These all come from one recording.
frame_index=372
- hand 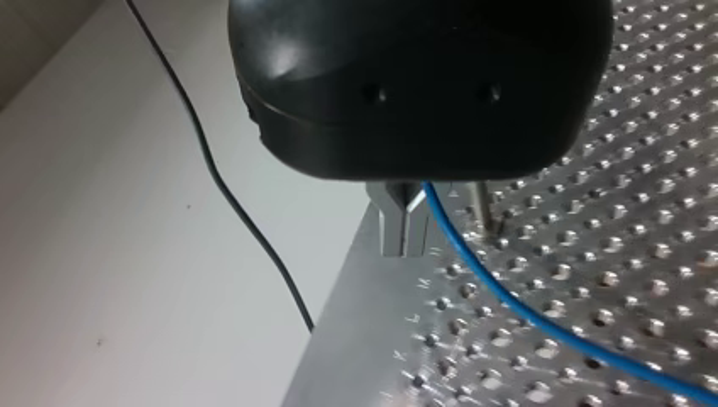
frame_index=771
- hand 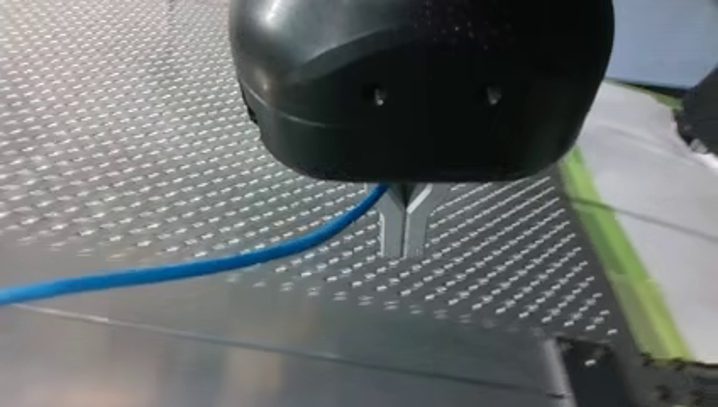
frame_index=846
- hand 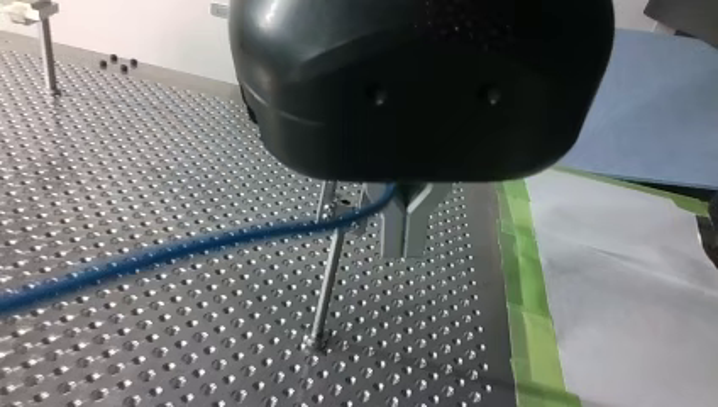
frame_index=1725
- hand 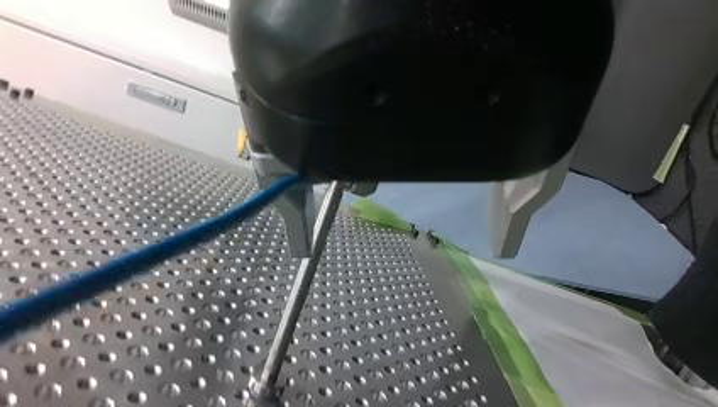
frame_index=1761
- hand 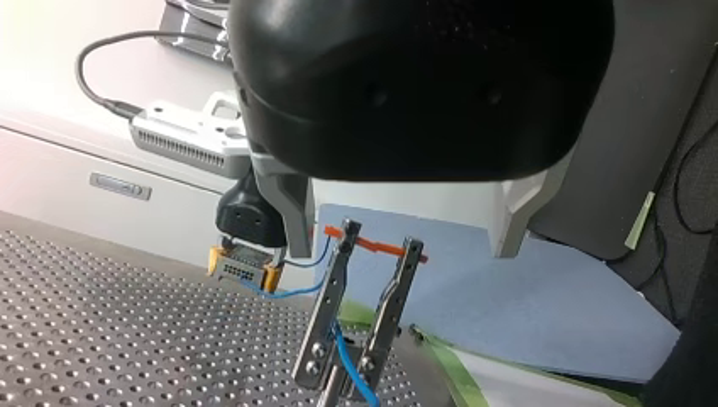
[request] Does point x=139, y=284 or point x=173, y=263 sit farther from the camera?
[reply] point x=173, y=263
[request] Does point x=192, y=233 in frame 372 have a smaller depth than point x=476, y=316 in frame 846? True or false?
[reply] false
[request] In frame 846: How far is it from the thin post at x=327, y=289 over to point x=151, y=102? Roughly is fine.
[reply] 44 cm
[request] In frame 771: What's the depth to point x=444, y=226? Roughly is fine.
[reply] 48 cm
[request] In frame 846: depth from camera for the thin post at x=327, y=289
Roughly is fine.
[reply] 35 cm
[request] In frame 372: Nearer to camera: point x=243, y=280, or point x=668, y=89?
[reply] point x=668, y=89
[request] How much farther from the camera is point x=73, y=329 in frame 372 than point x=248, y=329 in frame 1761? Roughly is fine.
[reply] 72 cm
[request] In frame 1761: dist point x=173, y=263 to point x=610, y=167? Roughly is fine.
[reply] 92 cm
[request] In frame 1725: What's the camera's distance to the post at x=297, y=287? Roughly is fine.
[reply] 23 cm
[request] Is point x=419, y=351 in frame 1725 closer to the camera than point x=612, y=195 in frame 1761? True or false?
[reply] true
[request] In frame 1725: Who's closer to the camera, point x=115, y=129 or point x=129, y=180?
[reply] point x=129, y=180
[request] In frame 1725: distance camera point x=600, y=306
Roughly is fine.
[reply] 71 cm
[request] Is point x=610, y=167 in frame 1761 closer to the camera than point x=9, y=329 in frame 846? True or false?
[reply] false
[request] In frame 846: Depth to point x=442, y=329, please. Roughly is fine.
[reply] 43 cm
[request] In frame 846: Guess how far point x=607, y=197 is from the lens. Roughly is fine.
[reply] 71 cm
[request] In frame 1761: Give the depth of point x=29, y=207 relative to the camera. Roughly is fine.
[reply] 102 cm
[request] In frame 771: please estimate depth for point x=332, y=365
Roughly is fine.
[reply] 34 cm
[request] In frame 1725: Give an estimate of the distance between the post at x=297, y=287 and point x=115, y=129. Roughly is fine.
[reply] 48 cm
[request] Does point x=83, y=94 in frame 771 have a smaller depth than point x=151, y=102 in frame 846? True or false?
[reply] true
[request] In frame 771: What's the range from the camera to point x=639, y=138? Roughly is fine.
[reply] 79 cm
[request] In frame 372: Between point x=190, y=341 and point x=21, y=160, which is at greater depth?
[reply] point x=21, y=160
